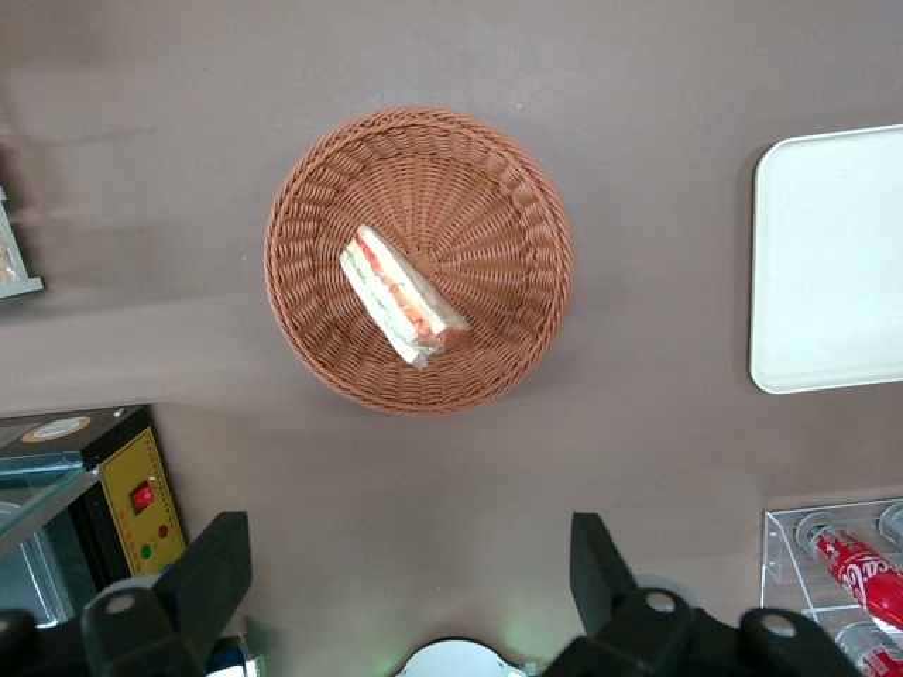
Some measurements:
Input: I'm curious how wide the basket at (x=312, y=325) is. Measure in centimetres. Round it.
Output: 29 cm.
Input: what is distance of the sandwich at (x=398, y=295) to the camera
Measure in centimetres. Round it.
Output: 48 cm.
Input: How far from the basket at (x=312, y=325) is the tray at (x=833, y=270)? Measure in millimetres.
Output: 541 mm.
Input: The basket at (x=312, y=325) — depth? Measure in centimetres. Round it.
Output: 56 cm.
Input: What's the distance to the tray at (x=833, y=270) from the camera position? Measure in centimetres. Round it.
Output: 56 cm.
